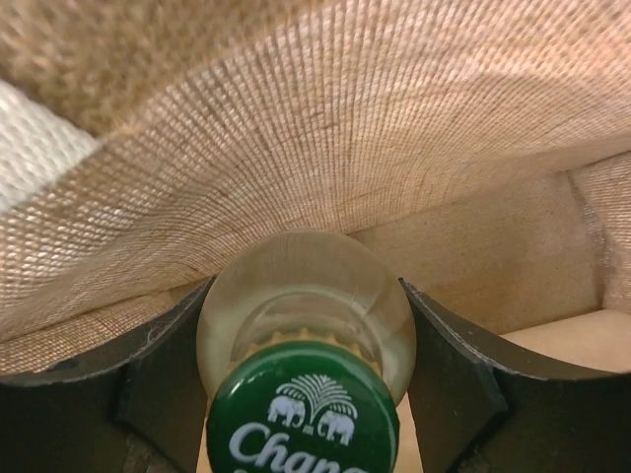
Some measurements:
- What's the depth of the green Chang cap at (304, 419) in this frame? I need it in cm. No need to be exact.
- 8 cm.
- Tell me how much more distant the spot at (440, 293) is than the spot at (229, 378). I need it in cm. No need to be exact.
- 21 cm.
- Estimate the extra distance from the camera to the spot at (549, 54) compared with the spot at (351, 33). I need it in cm. No need to be exact.
- 2 cm.
